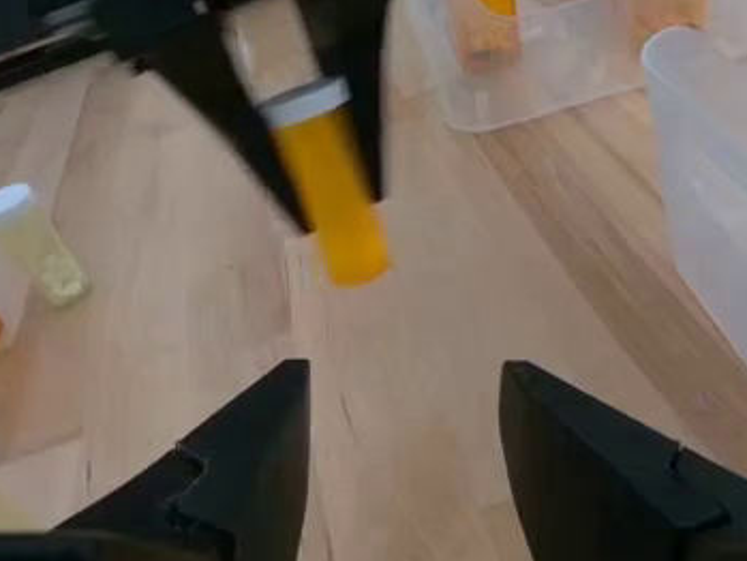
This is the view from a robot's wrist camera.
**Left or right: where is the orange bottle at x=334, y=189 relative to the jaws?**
left

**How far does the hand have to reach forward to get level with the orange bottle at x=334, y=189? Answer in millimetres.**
111

